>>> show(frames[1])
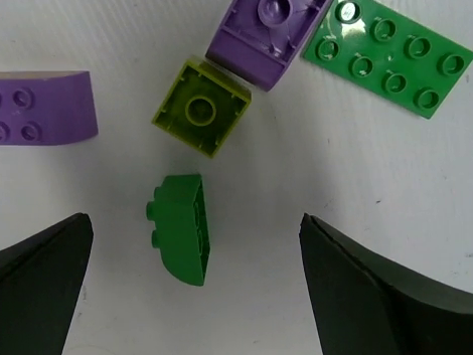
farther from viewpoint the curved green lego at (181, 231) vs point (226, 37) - The curved green lego at (181, 231)
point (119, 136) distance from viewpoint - 19.8 cm
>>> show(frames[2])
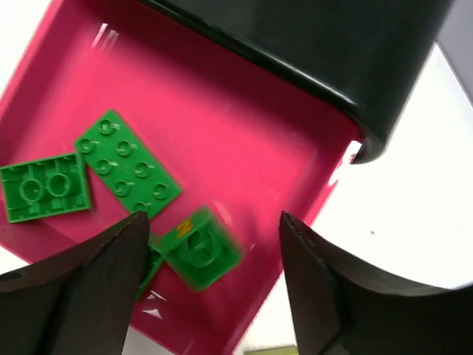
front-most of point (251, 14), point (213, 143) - Point (251, 14)
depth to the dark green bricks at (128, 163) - 18.4 cm
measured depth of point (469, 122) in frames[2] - 35.0 cm
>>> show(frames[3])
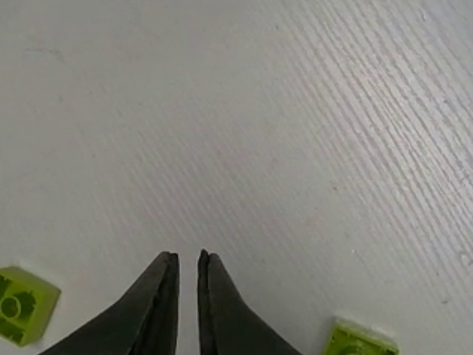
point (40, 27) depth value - 33.7 cm
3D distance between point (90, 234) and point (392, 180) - 16.5 cm
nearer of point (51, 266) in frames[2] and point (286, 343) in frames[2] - Point (51, 266) in frames[2]
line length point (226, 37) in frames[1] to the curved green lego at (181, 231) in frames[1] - 8.8 cm
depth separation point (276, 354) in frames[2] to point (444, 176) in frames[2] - 6.4 cm
